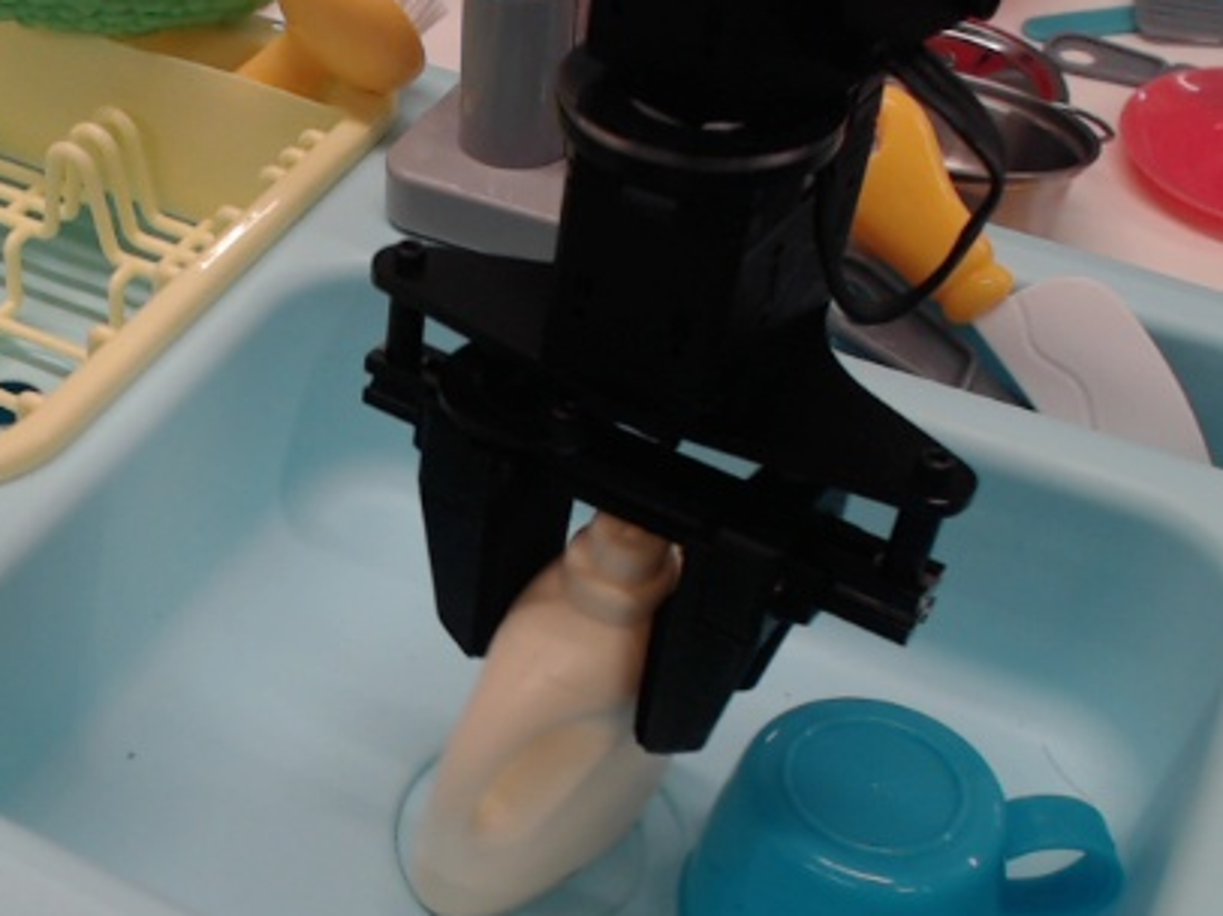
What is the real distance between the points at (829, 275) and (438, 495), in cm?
7.1
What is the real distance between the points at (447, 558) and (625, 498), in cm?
3.5
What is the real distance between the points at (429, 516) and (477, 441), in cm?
2.1
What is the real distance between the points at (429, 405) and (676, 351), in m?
0.047
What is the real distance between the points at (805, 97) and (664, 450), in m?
0.067
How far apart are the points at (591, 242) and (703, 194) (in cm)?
2.6
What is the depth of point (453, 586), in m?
0.316
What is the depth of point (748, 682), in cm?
28.9
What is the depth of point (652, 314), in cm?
26.2
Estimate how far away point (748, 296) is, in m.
0.258
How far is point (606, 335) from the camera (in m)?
0.269
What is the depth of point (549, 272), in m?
0.297
